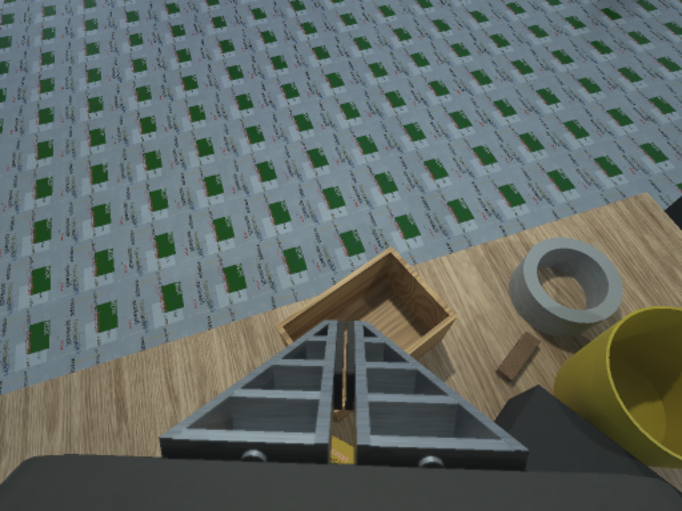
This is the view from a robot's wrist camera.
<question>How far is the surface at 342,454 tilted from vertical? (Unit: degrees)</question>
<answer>Approx. 90°</answer>
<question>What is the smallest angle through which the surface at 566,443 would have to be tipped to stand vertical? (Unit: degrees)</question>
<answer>Approx. 90°</answer>
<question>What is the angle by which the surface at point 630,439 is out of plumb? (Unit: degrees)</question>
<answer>Approx. 4°</answer>
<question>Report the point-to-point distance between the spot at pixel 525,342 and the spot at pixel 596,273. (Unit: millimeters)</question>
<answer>Approx. 117mm</answer>
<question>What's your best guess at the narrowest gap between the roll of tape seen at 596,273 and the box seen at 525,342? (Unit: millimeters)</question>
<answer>Approx. 15mm</answer>
